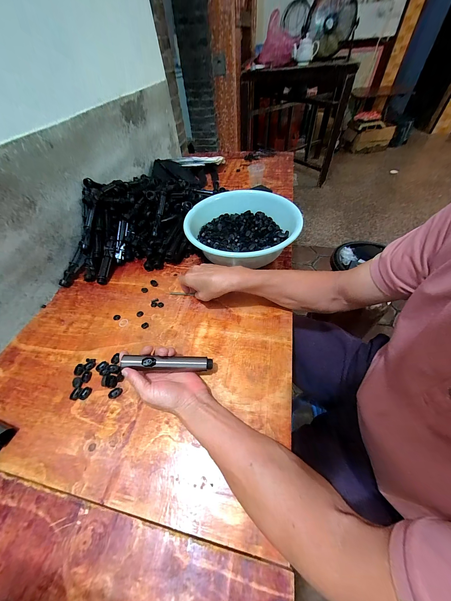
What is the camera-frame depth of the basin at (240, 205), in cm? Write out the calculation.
Edges: (183, 221), (300, 233)
Actual size parallel to the image plane ≈ 32.5 cm
Apparent size = √((300 - 183)² + (233 - 221)²) = 118 px
Focal length ≈ 210 px
Distance = focal length · actual size / apparent size = 210 · 32.5 / 118 = 57.8 cm
